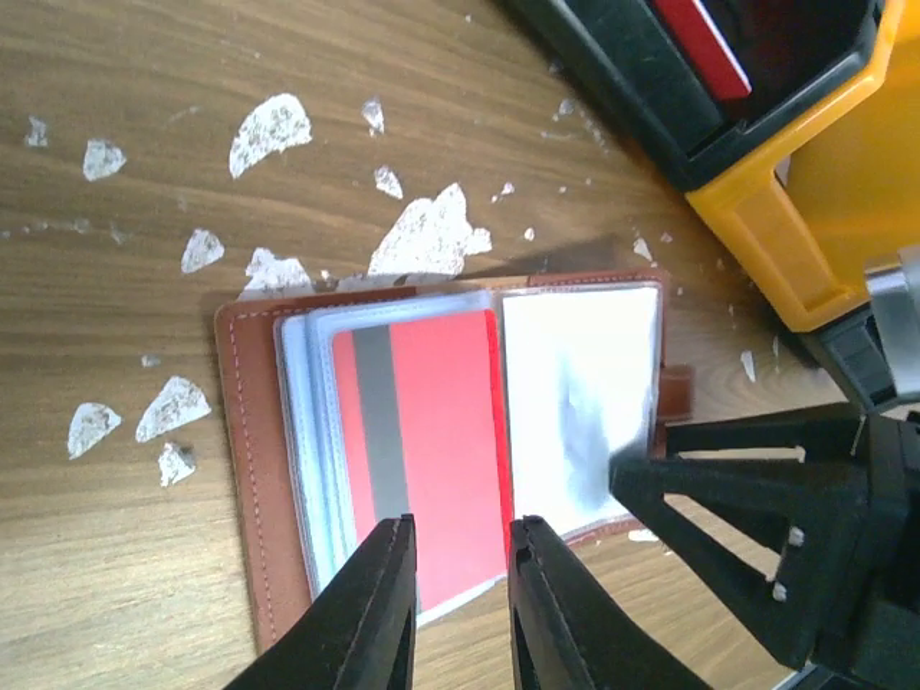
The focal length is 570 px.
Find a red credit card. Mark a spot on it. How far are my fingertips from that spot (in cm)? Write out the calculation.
Where the fingertips would meet: pixel (462, 553), depth: about 9.5 cm
Red credit card: pixel (417, 381), depth: about 15.8 cm
Forward = object depth - fingertip depth = 15.8 - 9.5 = 6.3 cm
Right of the fingertips: about -1.2 cm
Down from the fingertips: about -2.6 cm
Distance = sqrt(forward^2 + right^2 + down^2) = sqrt(6.3^2 + (-1.2)^2 + (-2.6)^2) = 6.9 cm
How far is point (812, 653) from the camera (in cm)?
17.0
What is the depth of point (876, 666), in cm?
15.1
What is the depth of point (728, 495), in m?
0.177
